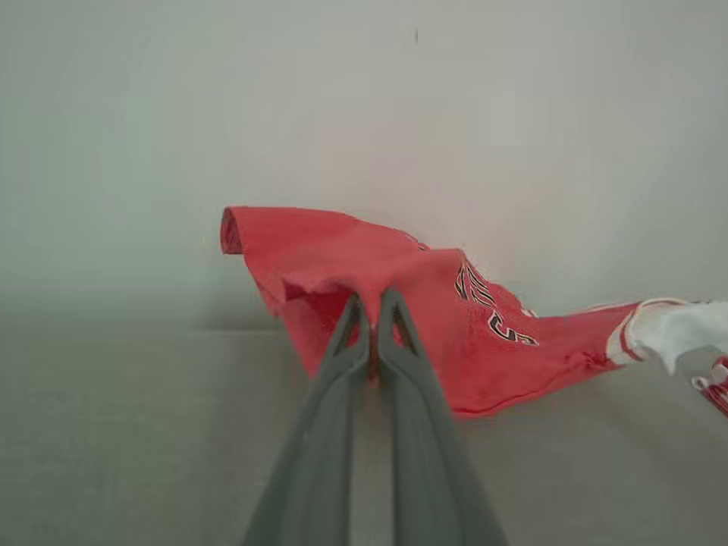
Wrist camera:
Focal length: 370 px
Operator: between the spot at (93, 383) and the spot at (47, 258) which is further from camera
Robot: the spot at (47, 258)
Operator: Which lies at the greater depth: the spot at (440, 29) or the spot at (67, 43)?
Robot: the spot at (440, 29)
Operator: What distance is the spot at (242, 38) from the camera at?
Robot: approximately 287 mm
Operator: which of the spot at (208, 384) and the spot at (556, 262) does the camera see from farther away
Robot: the spot at (556, 262)
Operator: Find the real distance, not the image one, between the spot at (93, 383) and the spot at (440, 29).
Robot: approximately 380 mm
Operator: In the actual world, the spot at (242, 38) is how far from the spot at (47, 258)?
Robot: approximately 284 mm
